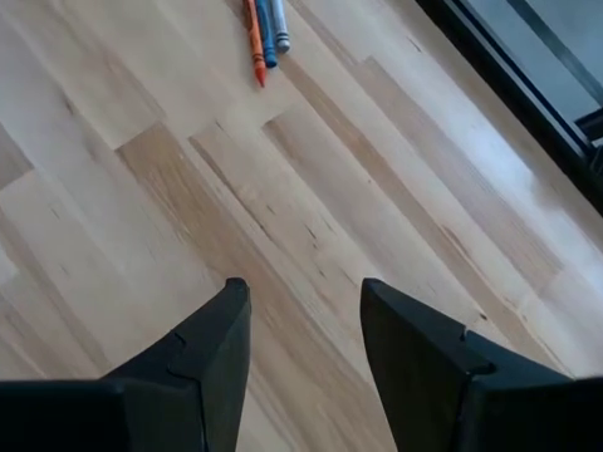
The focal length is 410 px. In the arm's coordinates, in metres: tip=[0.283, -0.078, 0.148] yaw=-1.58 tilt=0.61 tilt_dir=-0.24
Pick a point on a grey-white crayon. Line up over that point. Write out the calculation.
Grey-white crayon: pixel (280, 39)
Spot straight below the gripper: (251, 310)
Gap right in the picture ≈ 0.017 m
Gap up in the picture ≈ 0.197 m
Picture right, in the arm's axes = (cos(yaw), sin(yaw)) = (cos(-1.58), sin(-1.58)) = (-0.009, -1.000)
Picture up, in the arm's axes = (-sin(yaw), cos(yaw)) = (1.000, -0.009)
Move = gap right · picture right + gap up · picture up = 0.017 · (-0.009, -1.000) + 0.197 · (1.000, -0.009) = (0.197, -0.019) m
Target = tip + move = (0.283, -0.078) + (0.197, -0.019) = (0.480, -0.097) m
Distance to move = √(0.197² + (-0.019)²) = 0.198 m
Lined up already (within 0.02 m)? 0.198 ≥ 0.02, so no
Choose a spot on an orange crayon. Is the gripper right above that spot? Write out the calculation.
Orange crayon: pixel (255, 37)
Spot straight below the gripper: (251, 310)
Gap right in the picture ≈ -0.002 m
Gap up in the picture ≈ 0.196 m
Picture right, in the arm's axes = (cos(yaw), sin(yaw)) = (cos(-1.58), sin(-1.58)) = (-0.009, -1.000)
Picture up, in the arm's axes = (-sin(yaw), cos(yaw)) = (1.000, -0.009)
Move = gap right · picture right + gap up · picture up = -0.002 · (-0.009, -1.000) + 0.196 · (1.000, -0.009) = (0.196, 0.000) m
Target = tip + move = (0.283, -0.078) + (0.196, 0.000) = (0.479, -0.078) m
Distance to move = √(0.196² + 0.000²) = 0.196 m
Lined up (within 0.02 m)? 0.196 ≥ 0.02, so no
